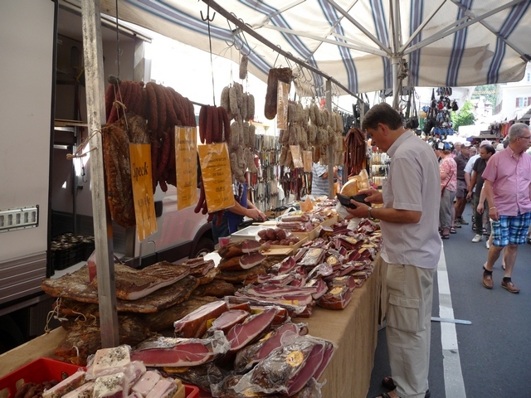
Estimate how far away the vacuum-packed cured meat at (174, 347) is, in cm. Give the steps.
Edge pixels: (131, 356), (229, 346)
Actual size ≈ 27.8 cm
Apparent size = √((229 − 131)² + (356 − 346)²) = 99 px
Focal length ≈ 430 px
Depth = focal length × actual size ÷ apparent size = 430 × 27.8 ÷ 99 = 120.7 cm
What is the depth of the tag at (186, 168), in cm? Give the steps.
Edge pixels: (186, 126), (186, 208)
Actual size ≈ 29.3 cm
Apparent size = 208 − 126 = 82 px
Depth = focal length × actual size ÷ apparent size = 430 × 29.3 ÷ 82 = 153.6 cm
